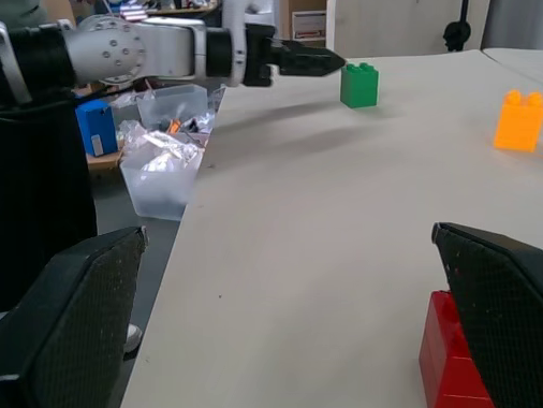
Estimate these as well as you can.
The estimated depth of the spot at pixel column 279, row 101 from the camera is 50.3 cm.
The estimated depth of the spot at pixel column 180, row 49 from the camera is 37.9 cm.
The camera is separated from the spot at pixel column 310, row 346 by 18.9 cm.
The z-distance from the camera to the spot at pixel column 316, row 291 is 21.9 cm.
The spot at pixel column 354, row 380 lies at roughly 17.3 cm from the camera.
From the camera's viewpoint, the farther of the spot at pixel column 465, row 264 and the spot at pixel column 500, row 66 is the spot at pixel column 500, row 66.
